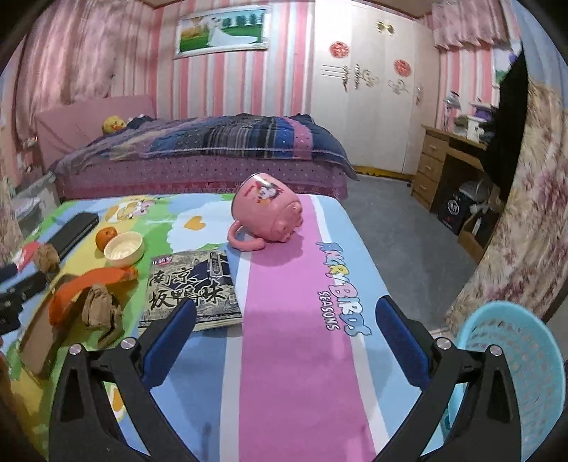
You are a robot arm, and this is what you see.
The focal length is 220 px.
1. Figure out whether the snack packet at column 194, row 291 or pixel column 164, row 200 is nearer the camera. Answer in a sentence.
The snack packet at column 194, row 291 is closer.
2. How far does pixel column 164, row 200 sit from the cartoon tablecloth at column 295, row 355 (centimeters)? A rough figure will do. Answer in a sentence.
It comes to 34 cm.
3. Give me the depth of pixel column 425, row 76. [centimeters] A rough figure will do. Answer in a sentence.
It's roughly 168 cm from the lens.
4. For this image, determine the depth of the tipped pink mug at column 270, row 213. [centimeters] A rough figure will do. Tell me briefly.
Roughly 25 cm from the viewpoint.
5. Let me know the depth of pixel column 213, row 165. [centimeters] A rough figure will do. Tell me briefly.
Close to 97 cm.
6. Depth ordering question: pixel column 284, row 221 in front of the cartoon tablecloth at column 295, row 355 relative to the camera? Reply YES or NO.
NO.
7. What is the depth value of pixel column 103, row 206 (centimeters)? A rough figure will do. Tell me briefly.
About 34 cm.
